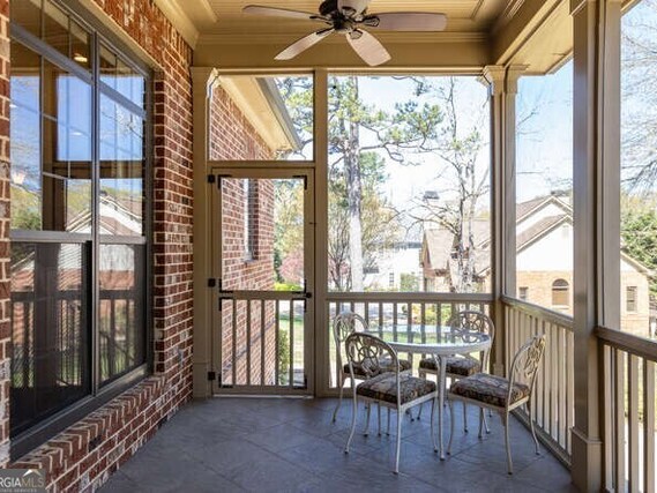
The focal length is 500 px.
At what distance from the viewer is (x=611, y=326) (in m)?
2.54

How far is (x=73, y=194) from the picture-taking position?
2.63 metres

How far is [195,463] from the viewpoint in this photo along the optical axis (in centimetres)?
298

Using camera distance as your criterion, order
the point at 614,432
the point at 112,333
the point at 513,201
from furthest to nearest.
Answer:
1. the point at 513,201
2. the point at 112,333
3. the point at 614,432

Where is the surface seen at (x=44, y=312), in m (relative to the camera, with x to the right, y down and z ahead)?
(-1.33, 0.31, 2.37)

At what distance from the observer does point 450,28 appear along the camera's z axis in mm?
4060

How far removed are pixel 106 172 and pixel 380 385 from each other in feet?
6.87

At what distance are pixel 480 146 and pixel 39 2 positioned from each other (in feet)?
10.7

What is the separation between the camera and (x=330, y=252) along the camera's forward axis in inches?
169

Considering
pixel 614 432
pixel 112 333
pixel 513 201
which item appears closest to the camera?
pixel 614 432

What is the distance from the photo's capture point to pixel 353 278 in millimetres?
4332

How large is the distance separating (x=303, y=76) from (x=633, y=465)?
3.66 m

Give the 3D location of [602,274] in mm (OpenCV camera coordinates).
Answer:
(1424, 144, 2551)

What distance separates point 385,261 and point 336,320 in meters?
0.81

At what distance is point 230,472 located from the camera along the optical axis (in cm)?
285

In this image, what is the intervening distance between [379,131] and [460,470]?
8.86 feet

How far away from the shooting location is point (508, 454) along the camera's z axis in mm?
2819

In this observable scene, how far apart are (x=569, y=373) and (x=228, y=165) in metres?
3.04

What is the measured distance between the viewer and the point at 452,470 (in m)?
2.85

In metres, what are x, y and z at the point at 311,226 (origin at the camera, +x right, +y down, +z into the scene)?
(-0.15, -0.17, 4.25)

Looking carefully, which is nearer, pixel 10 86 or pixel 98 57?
pixel 10 86

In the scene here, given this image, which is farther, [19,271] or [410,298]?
[410,298]
